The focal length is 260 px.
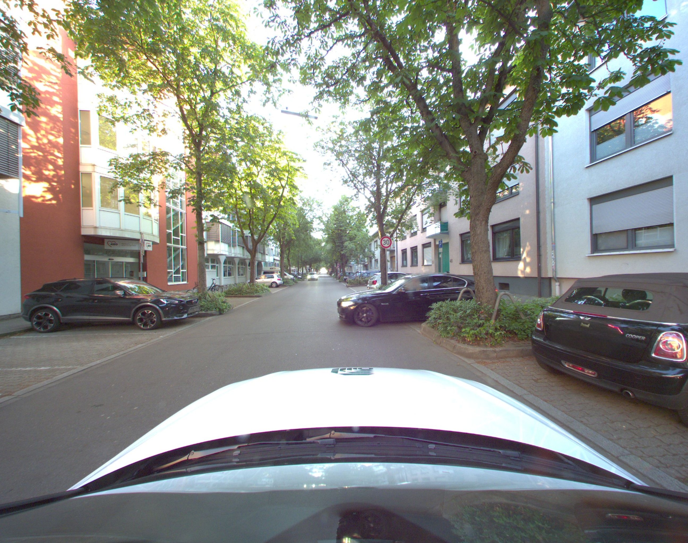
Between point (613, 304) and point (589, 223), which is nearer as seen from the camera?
point (613, 304)

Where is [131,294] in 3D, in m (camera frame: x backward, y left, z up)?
(-7.61, 6.42, -0.73)

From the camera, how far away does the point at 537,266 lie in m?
10.9

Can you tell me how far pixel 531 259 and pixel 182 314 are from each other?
1362 centimetres

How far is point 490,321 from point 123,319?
9.67 m

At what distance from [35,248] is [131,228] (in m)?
3.63

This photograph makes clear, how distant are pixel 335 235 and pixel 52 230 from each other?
29.9 metres

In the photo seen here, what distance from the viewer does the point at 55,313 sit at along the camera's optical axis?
7.40m

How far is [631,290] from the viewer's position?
2.87 metres

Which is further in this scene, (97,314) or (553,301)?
(97,314)

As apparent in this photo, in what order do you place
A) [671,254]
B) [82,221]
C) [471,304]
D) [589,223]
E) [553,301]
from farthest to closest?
1. [82,221]
2. [589,223]
3. [671,254]
4. [471,304]
5. [553,301]

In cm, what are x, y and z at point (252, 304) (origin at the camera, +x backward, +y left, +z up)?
(-1342, 502, -177)

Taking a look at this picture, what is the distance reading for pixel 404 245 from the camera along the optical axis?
2877cm

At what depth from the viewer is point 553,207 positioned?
9926mm

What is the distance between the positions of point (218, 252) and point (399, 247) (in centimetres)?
1950

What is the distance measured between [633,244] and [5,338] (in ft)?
57.6

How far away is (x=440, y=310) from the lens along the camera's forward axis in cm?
609

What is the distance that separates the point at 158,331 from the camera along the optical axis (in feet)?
24.5

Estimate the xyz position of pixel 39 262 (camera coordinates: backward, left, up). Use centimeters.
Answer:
(-1001, 1203, 30)

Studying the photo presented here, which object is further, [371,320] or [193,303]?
[193,303]

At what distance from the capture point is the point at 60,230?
10830 millimetres

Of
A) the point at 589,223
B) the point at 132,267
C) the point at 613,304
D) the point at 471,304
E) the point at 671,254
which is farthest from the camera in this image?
the point at 132,267

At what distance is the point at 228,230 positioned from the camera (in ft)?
85.3
